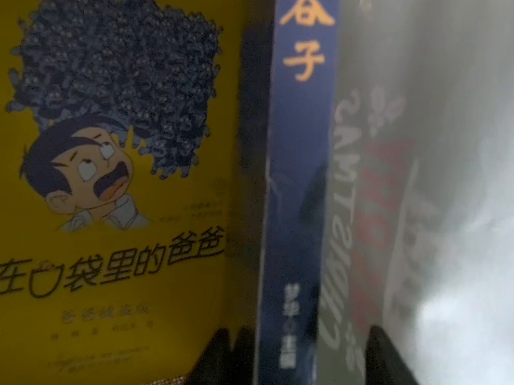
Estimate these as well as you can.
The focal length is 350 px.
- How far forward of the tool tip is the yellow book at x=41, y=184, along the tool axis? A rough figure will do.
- Looks like 7 cm.
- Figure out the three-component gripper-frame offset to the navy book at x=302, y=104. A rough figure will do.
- Go 0 cm right, 6 cm up and 0 cm back.
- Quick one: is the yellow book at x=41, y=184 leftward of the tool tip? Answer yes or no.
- Yes.
